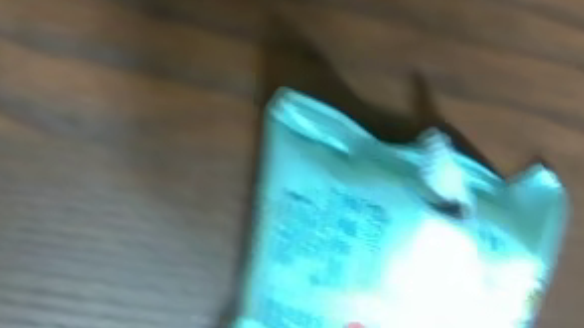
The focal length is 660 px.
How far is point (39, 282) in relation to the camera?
0.17 metres

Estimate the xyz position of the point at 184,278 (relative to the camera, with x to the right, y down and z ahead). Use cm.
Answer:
(-2.9, 3.1, 17.6)

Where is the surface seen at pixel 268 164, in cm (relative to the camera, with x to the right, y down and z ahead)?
(-0.6, 0.0, 16.1)

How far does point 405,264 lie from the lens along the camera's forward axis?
155 millimetres

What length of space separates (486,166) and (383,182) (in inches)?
1.68

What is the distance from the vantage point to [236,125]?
173 mm

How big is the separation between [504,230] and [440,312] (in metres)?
0.03

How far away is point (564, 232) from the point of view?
18.9 centimetres

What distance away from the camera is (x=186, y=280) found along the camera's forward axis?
0.577 feet

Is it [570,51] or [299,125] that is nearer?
[299,125]

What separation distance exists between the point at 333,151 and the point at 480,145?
48 millimetres

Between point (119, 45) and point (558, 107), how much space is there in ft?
0.40

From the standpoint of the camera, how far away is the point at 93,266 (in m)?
0.17

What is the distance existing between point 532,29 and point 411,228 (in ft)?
0.23

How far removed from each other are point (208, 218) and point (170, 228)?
11mm

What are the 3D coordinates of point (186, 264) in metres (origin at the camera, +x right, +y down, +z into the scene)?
(-0.029, 0.027, 0.175)

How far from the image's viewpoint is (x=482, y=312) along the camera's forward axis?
163 mm

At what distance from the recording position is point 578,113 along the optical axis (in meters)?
0.19

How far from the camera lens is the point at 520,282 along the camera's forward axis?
0.17 meters
